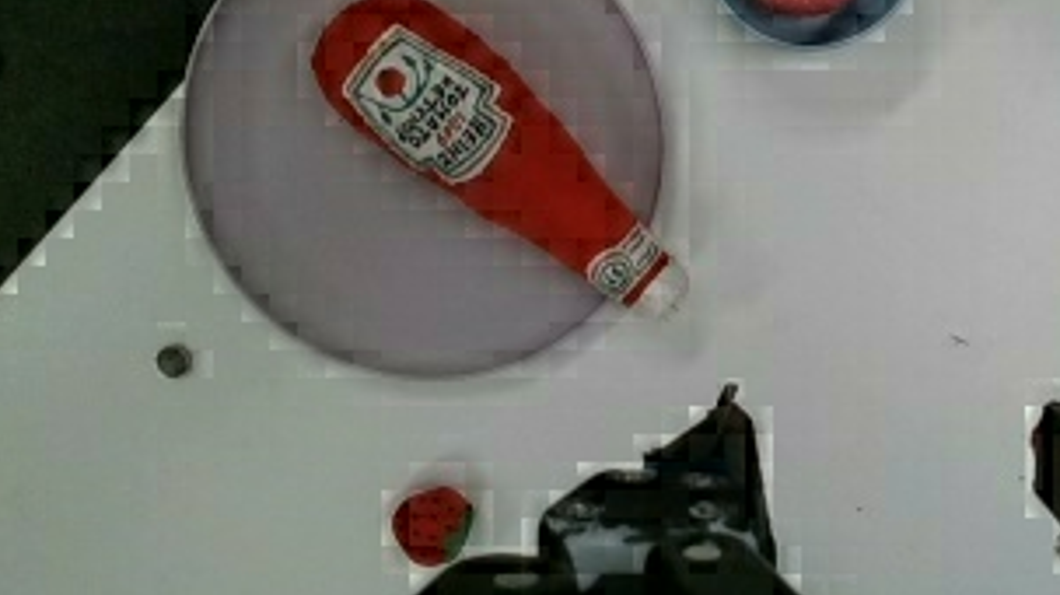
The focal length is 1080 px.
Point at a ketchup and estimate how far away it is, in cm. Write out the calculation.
Position in the image: (495, 145)
Endpoints: (334, 20), (684, 283)
Span in pixels = √((684 - 334)² + (283 - 20)²) = 438 px
Physical span ≈ 21.2 cm
Distance = focal length × physical span / span in pixels = 1080 × 21.2 / 438 = 52.3 cm
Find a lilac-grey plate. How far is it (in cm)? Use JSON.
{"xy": [320, 250], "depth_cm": 56.2}
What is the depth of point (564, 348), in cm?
57.5
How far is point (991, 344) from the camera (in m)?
0.587
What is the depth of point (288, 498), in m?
0.567
